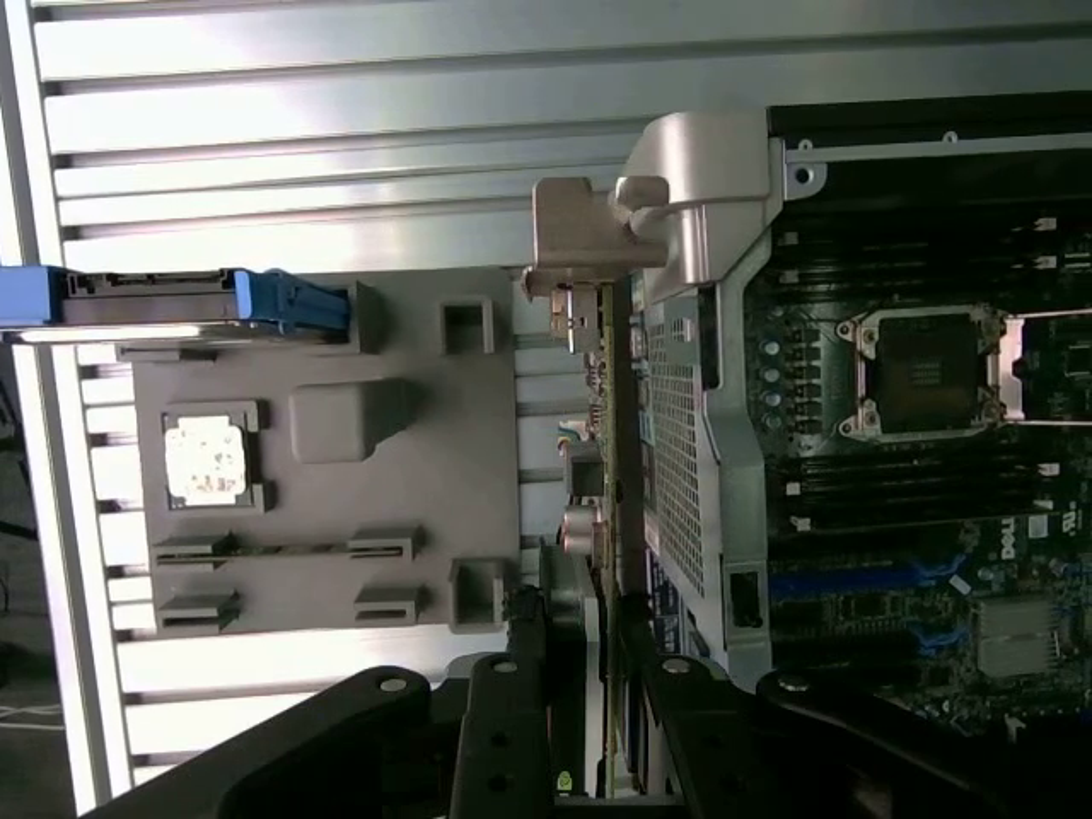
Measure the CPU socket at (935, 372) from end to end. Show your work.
Actual size ≈ 8.0 cm
Endpoints: (856, 374), (996, 372)
Size in pixels = √((996 − 856)² + (374 − 372)²) = 140 px
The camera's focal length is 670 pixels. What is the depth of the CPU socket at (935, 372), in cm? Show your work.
Distance from the camera = focal length × actual size / size in pixels = 670 × 8.0 / 140 = 38.3 cm
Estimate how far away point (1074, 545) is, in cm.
39.4
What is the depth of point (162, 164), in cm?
38.0
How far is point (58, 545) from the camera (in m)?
0.40
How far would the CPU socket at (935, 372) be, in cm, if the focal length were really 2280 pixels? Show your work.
Distance from the camera = focal length × actual size / size in pixels = 2280 × 8.0 / 140 = 130.3 cm
